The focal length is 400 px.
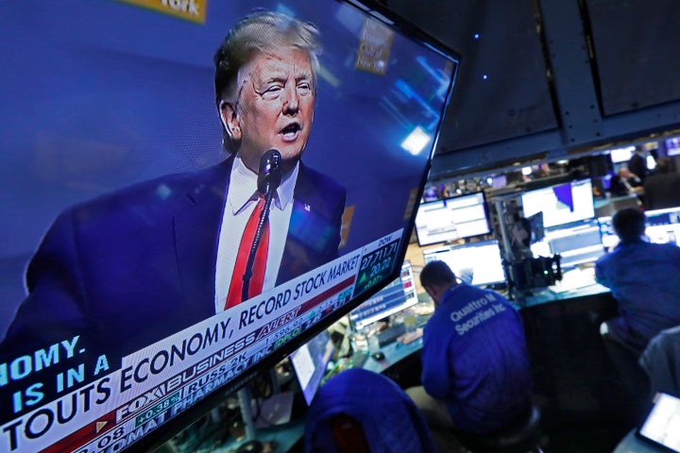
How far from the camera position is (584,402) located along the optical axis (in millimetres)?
3006

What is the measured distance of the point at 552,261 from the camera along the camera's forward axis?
3049 mm

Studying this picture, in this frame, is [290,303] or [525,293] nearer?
[290,303]

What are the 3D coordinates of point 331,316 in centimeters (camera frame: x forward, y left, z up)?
(139, 3, -32)

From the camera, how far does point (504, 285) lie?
128 inches

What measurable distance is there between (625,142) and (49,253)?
3140 millimetres

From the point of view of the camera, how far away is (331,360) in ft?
8.23

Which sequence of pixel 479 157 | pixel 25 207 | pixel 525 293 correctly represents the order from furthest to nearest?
pixel 525 293
pixel 479 157
pixel 25 207

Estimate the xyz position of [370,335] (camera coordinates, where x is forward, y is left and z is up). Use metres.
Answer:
(2.78, -0.22, -0.77)

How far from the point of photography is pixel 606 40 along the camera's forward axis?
221 centimetres

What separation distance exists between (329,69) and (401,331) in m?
2.19

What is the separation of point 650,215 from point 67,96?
3.69 meters

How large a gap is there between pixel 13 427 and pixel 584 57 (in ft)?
9.21

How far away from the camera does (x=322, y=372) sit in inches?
85.9

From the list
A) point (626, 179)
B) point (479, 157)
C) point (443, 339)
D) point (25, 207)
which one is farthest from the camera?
point (626, 179)

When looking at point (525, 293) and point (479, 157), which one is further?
point (525, 293)

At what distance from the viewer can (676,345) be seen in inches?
67.6

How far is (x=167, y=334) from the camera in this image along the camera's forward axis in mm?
767

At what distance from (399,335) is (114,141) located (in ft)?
8.08

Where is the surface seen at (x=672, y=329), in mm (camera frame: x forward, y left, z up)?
(1771, -1490, -463)

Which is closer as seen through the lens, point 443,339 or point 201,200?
point 201,200

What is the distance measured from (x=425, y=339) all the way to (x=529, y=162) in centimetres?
146

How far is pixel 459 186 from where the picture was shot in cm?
777
